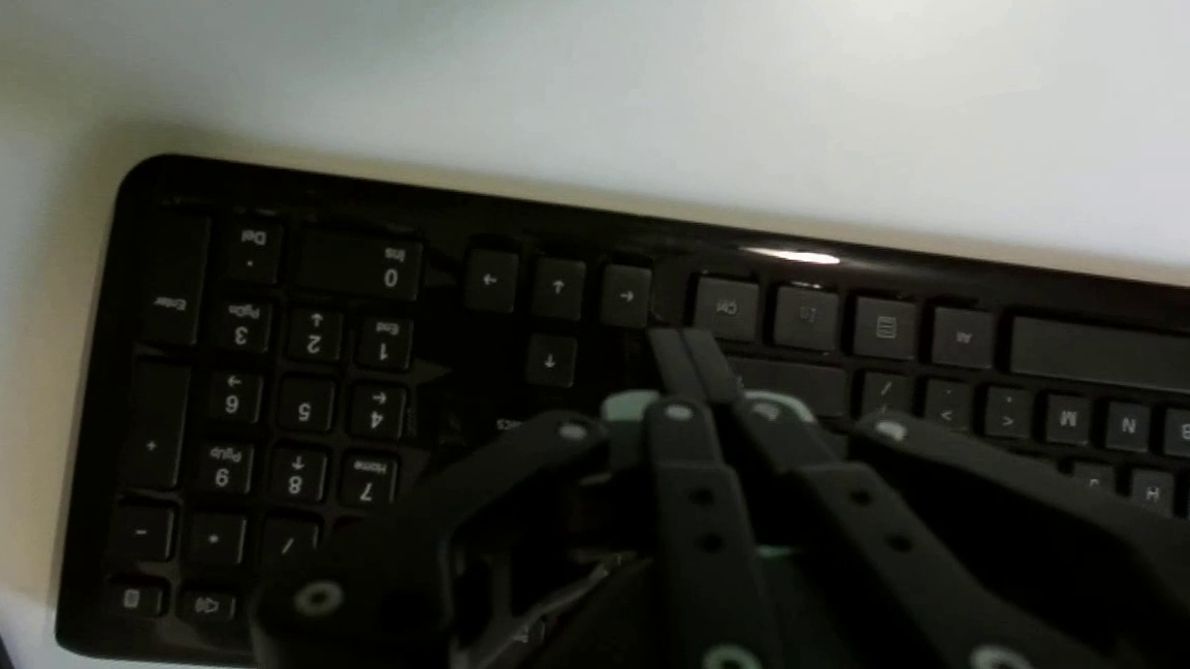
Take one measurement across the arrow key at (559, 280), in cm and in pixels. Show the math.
Physical size ~ 1.6 cm
Edge pixels: (556, 317), (562, 259)
Size in pixels = sqrt((562 - 556)**2 + (317 - 259)**2) = 58 px
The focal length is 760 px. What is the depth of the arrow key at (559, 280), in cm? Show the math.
Depth = focal length * physical size / size in pixels = 760 * 1.6 / 58 = 21.0 cm
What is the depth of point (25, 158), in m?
0.213
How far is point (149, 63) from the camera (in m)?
0.214
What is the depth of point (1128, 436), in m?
0.225
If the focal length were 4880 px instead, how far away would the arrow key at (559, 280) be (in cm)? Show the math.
Depth = focal length * physical size / size in pixels = 4880 * 1.6 / 58 = 134.6 cm
